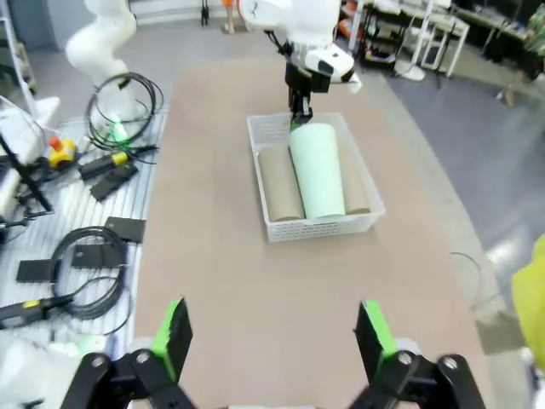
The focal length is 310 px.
I'm trying to figure out if the spot at <109, 345> or the spot at <525, 132> is closer to the camera. Which?
=> the spot at <109, 345>
Need depth of the spot at <378, 38> from the camera. Round it.
=> 2.5 m
Give me the range from the camera to the spot at <338, 39>. Round it.
=> 3.0 m
Which lies at a shorter distance from the camera: the spot at <198, 378> or the spot at <411, 38>?
=> the spot at <198, 378>
Report the point-to-point distance between the spot at <411, 38> and the spot at <109, 345>. Round it.
=> 3.6 m
The spot at <70, 66> — depth? Round it.
=> 2.8 m
